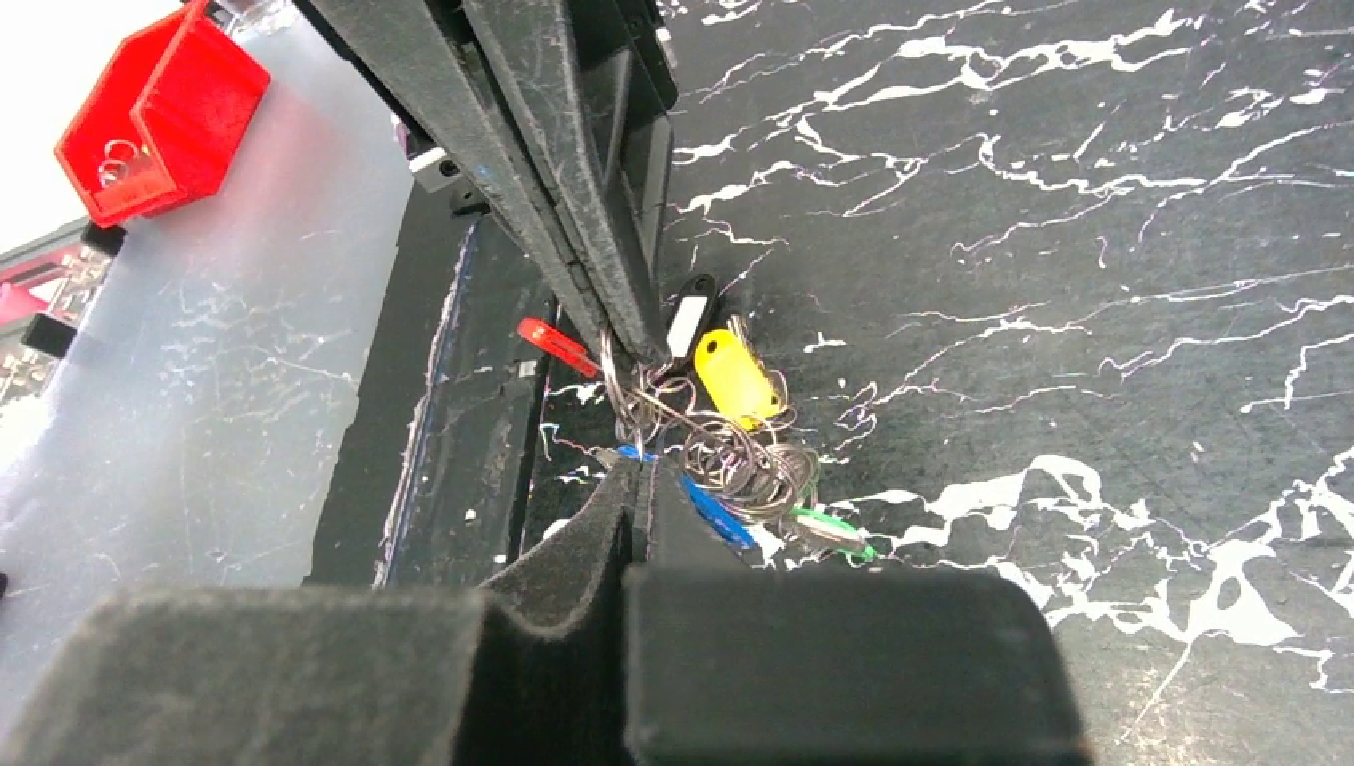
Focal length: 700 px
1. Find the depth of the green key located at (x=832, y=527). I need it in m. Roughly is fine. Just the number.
0.24
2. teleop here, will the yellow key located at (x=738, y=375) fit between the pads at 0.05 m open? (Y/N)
Y
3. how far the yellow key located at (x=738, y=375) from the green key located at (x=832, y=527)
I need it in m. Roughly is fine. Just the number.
0.07
